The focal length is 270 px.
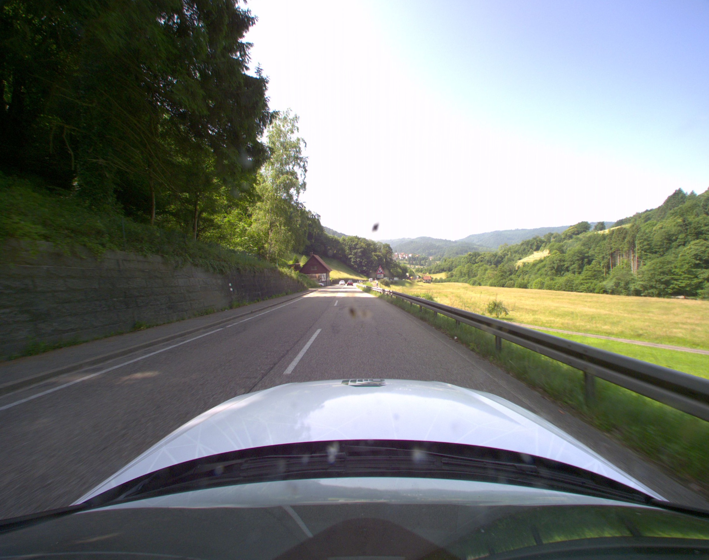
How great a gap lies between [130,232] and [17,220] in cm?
418

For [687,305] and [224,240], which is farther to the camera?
[687,305]

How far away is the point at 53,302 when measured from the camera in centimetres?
597

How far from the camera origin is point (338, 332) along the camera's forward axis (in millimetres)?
7685

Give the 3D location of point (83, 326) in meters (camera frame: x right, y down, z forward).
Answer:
(-6.71, 1.15, 6.45)

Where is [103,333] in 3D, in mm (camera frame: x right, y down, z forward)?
(-6599, 1409, 6843)

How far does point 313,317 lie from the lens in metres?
11.0

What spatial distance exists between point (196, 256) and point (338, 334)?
860 cm

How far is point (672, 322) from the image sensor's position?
164ft

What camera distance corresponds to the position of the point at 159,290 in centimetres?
919

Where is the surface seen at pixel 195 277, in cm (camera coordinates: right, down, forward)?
(-714, -6, 1152)

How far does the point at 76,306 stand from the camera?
21.1 feet

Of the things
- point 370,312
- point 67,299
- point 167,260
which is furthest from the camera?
point 370,312

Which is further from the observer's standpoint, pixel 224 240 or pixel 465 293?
pixel 224 240

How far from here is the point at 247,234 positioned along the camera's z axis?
35783 mm

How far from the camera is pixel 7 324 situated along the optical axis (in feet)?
16.8

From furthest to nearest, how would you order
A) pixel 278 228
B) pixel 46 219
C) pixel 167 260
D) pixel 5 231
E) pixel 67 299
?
pixel 278 228 > pixel 167 260 > pixel 46 219 > pixel 67 299 > pixel 5 231

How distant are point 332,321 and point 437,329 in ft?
12.8

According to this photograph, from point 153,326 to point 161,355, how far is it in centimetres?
376

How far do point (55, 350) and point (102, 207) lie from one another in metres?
6.58

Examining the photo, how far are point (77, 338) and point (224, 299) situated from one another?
7.28m

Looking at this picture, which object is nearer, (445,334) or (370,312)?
(445,334)

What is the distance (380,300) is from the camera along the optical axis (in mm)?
19154
